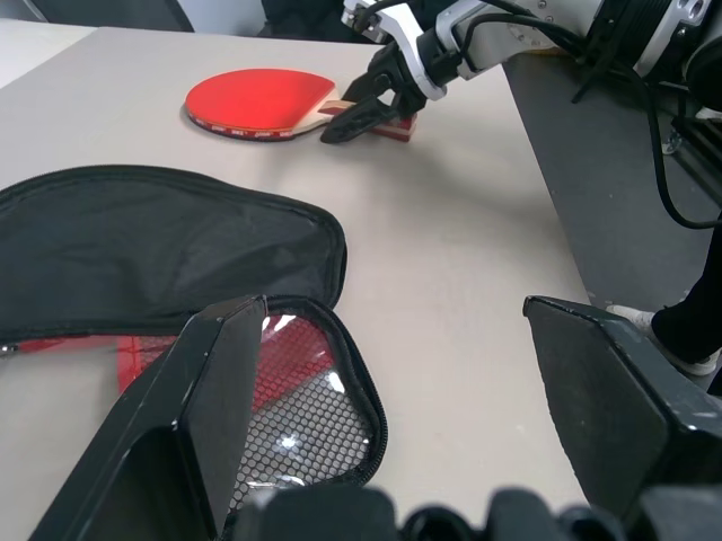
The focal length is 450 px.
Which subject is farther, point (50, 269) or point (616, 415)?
point (50, 269)

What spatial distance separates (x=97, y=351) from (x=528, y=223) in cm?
31.3

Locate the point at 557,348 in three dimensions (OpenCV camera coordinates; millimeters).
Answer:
(40, 15, 90)

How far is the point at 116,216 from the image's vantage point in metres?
0.329

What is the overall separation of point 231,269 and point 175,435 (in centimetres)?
24.1

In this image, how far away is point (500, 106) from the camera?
49.6 cm

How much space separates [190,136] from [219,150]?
40 mm

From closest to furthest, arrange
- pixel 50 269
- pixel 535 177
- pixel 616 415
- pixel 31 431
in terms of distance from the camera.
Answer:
pixel 616 415 < pixel 31 431 < pixel 50 269 < pixel 535 177

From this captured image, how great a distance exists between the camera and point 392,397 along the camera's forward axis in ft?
0.793

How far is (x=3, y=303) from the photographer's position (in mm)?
266

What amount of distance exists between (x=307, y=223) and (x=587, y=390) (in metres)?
0.273

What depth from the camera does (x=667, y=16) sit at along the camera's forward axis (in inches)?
11.19

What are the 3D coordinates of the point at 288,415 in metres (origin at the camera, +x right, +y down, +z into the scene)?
(-0.037, 0.072, 0.225)

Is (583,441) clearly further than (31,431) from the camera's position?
No

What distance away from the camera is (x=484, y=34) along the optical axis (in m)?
0.346

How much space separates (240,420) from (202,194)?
30.3cm

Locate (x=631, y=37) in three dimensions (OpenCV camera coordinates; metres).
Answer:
(0.183, -0.161, 0.298)

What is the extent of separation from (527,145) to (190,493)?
0.450m

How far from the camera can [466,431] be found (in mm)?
229

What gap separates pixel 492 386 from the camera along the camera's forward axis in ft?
0.813

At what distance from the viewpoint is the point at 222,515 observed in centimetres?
7.1

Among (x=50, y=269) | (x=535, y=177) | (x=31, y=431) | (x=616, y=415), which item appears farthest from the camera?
(x=535, y=177)
